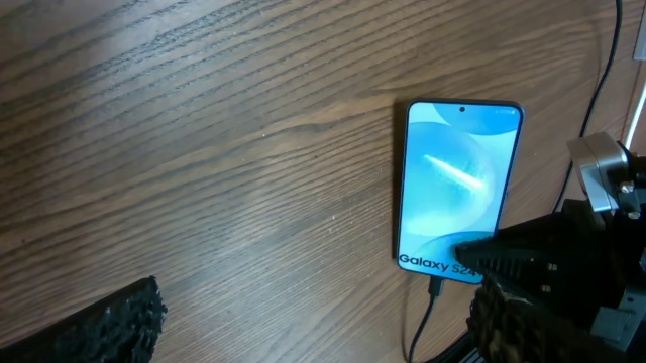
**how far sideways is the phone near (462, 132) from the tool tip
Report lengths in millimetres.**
98 mm right.

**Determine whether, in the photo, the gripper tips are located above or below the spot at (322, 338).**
Above.

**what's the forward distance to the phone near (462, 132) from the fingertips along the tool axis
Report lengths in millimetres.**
152 mm.

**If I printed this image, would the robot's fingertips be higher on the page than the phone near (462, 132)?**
No.

